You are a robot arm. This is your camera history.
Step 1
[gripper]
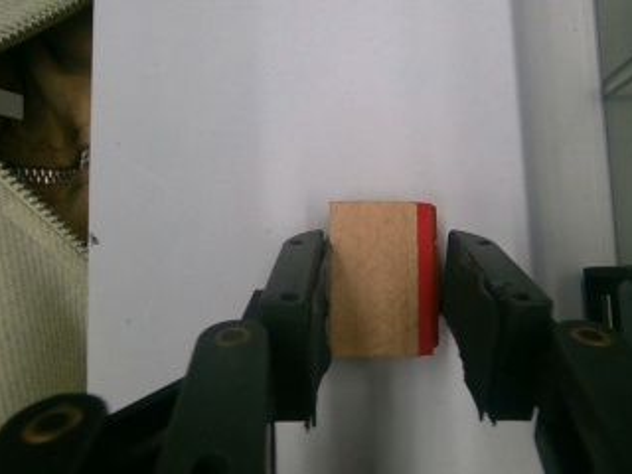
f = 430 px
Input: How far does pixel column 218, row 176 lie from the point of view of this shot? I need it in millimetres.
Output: Around 118 millimeters
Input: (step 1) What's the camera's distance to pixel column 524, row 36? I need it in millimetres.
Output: Around 112 millimeters
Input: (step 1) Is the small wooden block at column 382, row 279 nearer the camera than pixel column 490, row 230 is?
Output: Yes
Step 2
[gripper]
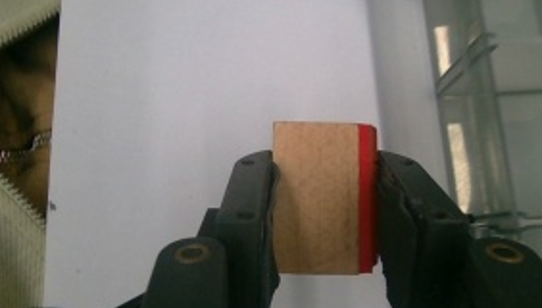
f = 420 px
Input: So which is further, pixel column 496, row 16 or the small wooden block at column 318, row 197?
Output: Pixel column 496, row 16
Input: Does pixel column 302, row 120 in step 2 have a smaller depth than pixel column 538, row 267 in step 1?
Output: No
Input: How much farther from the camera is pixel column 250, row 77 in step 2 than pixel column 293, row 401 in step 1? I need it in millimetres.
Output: 84 millimeters
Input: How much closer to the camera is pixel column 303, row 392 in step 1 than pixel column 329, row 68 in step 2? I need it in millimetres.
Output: 84 millimeters
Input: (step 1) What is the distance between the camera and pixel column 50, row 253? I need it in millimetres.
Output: Around 138 millimeters
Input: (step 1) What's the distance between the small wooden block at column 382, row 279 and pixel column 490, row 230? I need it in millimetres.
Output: Around 41 millimeters
